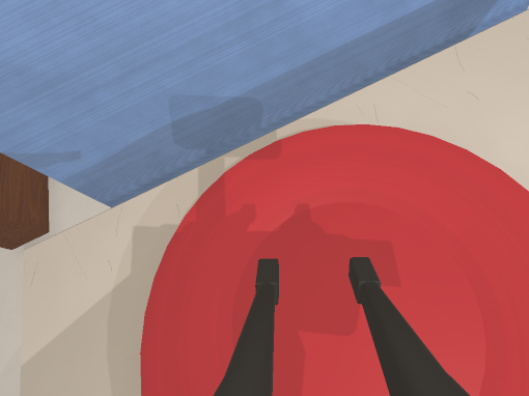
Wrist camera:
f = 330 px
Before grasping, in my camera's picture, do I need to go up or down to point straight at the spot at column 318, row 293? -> down
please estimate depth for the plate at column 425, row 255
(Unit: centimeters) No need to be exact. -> 18
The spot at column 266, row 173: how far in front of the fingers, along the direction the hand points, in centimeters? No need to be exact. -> 11
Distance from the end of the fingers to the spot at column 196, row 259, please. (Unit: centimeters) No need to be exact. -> 11
